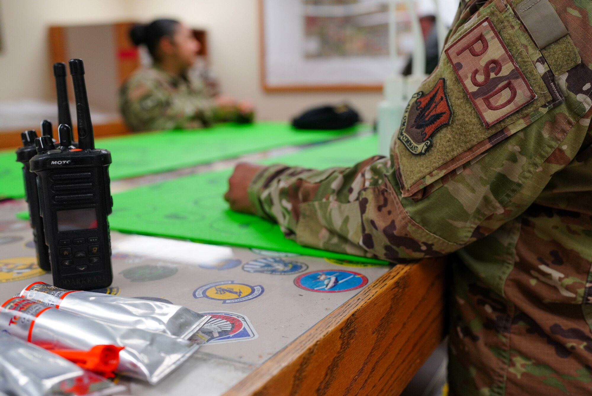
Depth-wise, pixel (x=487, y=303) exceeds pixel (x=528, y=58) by 6 inches.
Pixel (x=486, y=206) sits 32 inches from the camera.
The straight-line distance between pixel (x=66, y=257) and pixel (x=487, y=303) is 20 inches.
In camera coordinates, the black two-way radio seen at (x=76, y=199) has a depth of 30 inches.
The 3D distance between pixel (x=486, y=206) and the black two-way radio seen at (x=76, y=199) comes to 17 inches.
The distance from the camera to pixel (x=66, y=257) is 30 inches.
